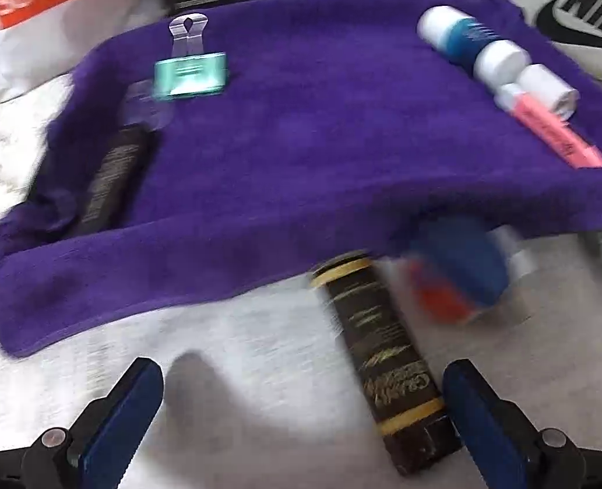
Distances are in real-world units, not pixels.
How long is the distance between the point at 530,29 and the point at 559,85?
9.0 centimetres

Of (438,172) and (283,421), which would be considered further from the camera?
(438,172)

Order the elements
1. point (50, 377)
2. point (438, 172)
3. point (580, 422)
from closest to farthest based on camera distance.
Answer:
point (580, 422) → point (50, 377) → point (438, 172)

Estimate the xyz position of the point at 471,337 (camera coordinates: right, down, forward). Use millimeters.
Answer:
(62, 33, 116)

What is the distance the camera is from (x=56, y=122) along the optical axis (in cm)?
15.2

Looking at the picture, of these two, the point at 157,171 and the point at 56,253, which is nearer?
the point at 56,253

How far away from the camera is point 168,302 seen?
0.126 metres

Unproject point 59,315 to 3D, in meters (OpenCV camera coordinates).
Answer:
(-0.096, 0.027, 0.117)

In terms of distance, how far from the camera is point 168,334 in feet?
0.410

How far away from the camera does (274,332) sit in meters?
0.124

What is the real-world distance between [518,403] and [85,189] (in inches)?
8.08

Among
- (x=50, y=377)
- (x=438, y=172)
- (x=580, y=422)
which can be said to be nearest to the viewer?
(x=580, y=422)

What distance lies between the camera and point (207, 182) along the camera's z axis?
159 millimetres

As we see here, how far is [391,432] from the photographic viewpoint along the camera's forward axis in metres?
0.094

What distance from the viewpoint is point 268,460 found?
0.098 m

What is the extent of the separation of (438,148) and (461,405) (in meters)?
0.122

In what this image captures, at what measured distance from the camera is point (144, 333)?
12.5cm

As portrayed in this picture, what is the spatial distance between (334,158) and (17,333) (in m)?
0.163

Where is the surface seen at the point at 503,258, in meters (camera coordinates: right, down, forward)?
(0.062, 0.004, 0.097)

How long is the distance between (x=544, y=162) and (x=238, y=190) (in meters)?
0.161

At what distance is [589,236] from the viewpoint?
13.7cm

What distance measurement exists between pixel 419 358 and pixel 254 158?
0.373ft
